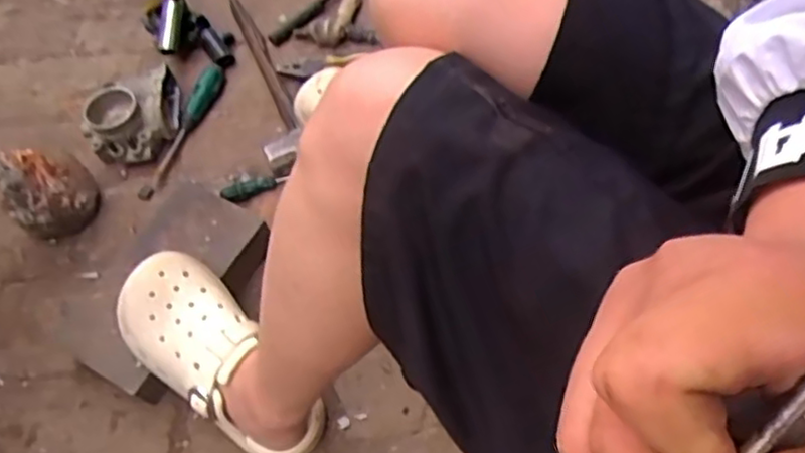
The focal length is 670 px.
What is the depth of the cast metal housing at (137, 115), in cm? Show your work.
Edge pixels: (147, 70), (147, 162)
Physical span: about 11.9 cm
Span in pixels = 162 - 70 = 92 px
Distance = focal length * physical span / span in pixels = 670 * 11.9 / 92 = 86.7 cm
